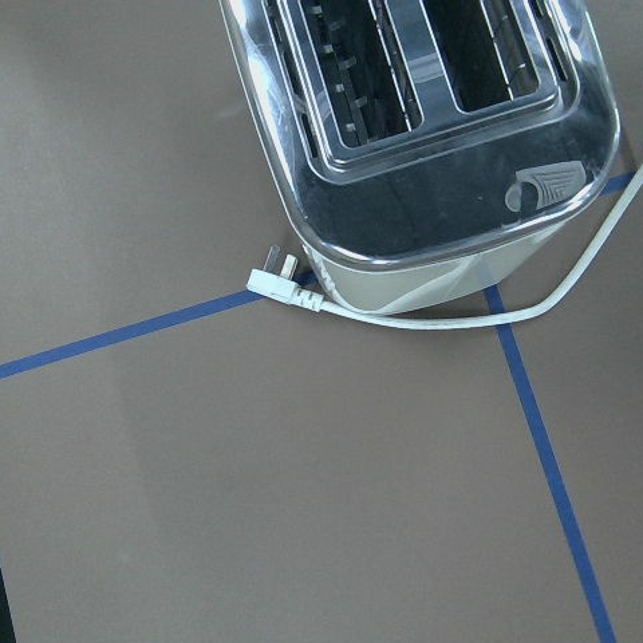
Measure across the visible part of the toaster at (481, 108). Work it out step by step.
Actual span ≈ 15.0 cm
Edge pixels: (271, 168), (606, 73)
Span in the image = √((606 − 271)² + (168 − 73)²) = 348 px
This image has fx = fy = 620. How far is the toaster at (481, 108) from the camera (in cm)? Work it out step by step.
Distance = focal length × actual span ÷ span in the image = 620 × 15.0 ÷ 348 = 26.7 cm
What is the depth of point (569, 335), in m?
0.429
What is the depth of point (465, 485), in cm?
42.3
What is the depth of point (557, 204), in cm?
26.2
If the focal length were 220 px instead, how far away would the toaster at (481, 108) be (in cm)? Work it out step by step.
Distance = focal length × actual span ÷ span in the image = 220 × 15.0 ÷ 348 = 9.5 cm
